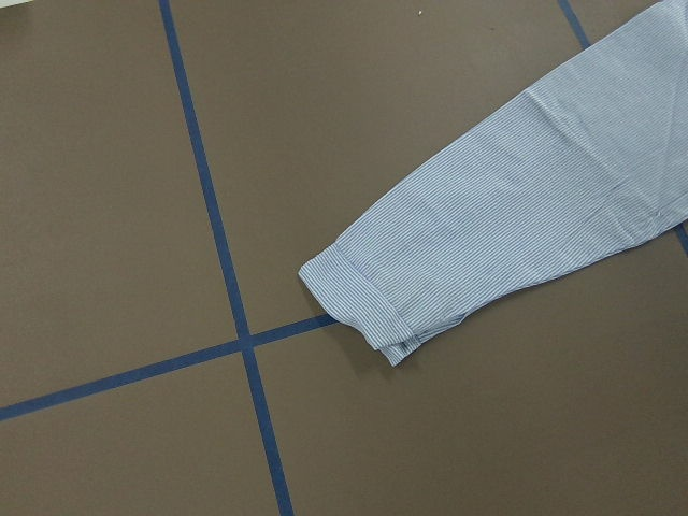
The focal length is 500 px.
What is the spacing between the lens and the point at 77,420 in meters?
0.393

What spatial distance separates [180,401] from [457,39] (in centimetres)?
43.0

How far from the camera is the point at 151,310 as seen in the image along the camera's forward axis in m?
0.420

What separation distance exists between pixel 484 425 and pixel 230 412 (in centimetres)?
20.3

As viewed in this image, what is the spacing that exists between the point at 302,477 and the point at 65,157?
35.2 cm

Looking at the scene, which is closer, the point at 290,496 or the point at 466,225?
the point at 290,496

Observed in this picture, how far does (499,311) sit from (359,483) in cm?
18.1

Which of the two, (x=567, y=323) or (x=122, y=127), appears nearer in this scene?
(x=567, y=323)

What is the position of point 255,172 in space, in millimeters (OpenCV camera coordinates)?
(-82, -81, 458)

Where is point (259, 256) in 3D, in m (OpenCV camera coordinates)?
(-0.074, -0.004, 0.435)

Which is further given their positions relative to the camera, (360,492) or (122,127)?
(122,127)

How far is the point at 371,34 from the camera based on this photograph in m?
0.503

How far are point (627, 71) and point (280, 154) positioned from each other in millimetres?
355

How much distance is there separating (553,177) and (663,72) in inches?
6.87

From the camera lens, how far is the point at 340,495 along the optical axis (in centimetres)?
38.3

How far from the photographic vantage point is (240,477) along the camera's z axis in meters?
0.385

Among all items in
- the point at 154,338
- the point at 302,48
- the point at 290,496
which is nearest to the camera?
the point at 290,496

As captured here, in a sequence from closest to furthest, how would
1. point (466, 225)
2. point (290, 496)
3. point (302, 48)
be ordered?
point (290, 496), point (466, 225), point (302, 48)

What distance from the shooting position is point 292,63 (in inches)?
19.34

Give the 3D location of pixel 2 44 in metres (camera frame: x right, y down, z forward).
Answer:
(-0.338, -0.214, 0.490)

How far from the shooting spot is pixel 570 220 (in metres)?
0.449

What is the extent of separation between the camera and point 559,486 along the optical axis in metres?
0.388

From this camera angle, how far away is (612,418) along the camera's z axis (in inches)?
15.88
